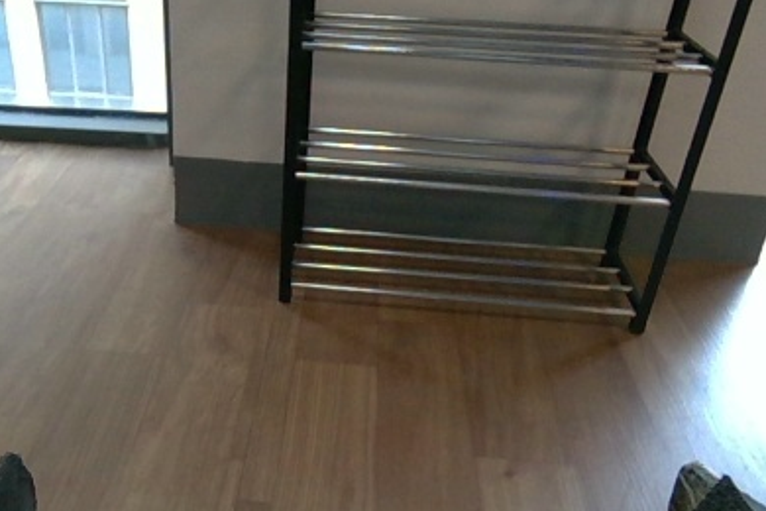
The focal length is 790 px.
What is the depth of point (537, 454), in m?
0.836
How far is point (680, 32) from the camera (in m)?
1.048
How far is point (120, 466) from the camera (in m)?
0.811
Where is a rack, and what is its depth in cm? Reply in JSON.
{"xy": [325, 258], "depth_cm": 120.1}
